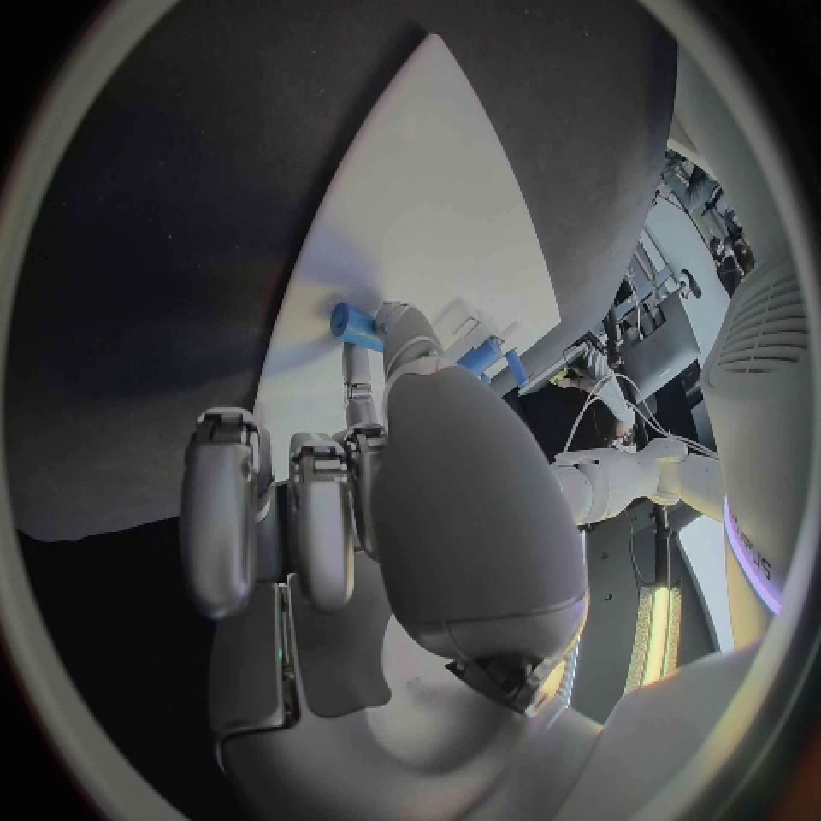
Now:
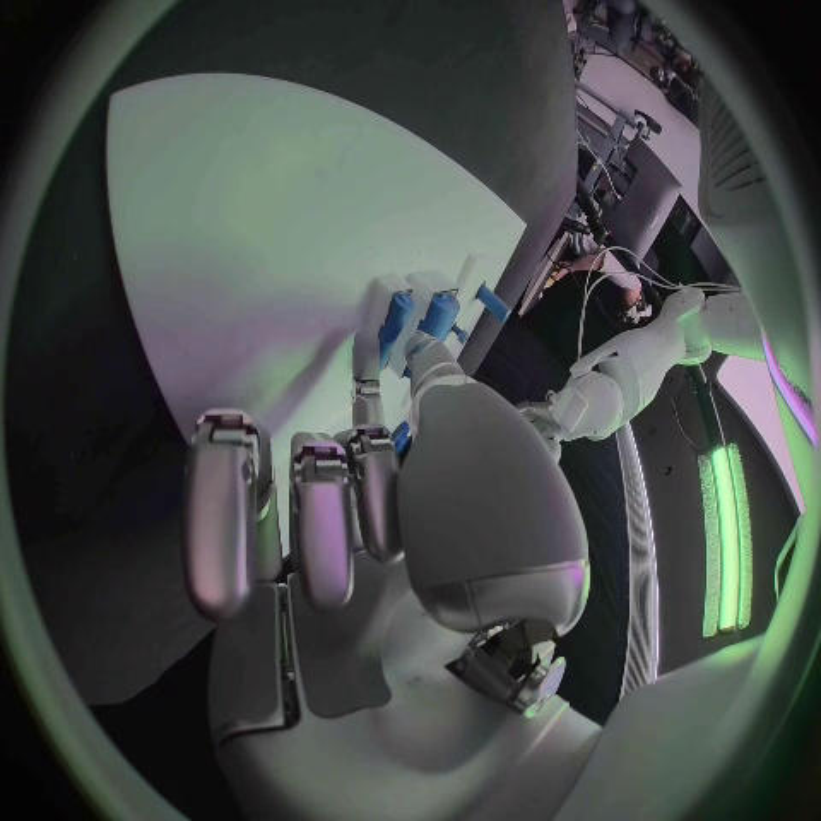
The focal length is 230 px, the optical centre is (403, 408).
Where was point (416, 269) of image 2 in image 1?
[483, 309]
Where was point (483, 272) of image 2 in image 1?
[517, 340]
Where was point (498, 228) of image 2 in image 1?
[541, 312]
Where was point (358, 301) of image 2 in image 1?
[442, 306]
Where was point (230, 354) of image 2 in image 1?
[357, 279]
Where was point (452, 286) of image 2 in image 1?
[500, 336]
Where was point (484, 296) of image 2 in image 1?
[511, 358]
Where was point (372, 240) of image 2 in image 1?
[473, 271]
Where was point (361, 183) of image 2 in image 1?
[490, 232]
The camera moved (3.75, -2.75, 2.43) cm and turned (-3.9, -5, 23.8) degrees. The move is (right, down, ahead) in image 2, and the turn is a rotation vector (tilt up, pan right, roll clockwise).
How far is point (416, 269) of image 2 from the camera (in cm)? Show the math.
In image 1: (483, 309)
Lens distortion: too large to triangulate
Estimated depth ≈ 14.4 cm
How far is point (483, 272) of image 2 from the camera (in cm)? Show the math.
In image 1: (517, 340)
Lens distortion: too large to triangulate
Estimated depth ≈ 23.1 cm
